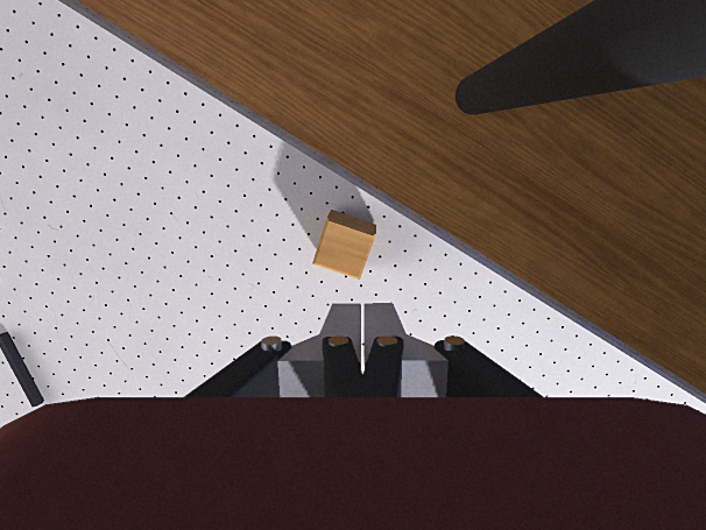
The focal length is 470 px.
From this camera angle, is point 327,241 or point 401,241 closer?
point 327,241

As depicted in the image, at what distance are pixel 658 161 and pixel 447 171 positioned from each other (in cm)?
50.3

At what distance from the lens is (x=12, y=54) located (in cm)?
22.7

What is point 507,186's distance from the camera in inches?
45.73

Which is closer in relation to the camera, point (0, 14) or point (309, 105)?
point (0, 14)

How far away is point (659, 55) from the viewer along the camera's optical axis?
1.083 feet

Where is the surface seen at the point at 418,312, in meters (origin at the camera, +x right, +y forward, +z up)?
(0.035, 0.253, -0.026)

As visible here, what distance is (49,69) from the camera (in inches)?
8.97

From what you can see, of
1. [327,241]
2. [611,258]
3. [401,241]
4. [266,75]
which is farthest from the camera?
[611,258]

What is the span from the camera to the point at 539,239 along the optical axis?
3.915ft

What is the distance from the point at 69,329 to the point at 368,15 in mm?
1026

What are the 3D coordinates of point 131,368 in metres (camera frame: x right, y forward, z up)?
(-0.128, 0.271, -0.060)

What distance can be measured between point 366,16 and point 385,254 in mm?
999

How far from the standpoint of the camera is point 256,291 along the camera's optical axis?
0.834 ft

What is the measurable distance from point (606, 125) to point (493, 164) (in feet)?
0.90

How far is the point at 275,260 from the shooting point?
0.25m

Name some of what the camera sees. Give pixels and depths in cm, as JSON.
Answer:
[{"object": "cube", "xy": [345, 245], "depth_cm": 22.0}]

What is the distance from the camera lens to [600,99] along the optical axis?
1.10 metres
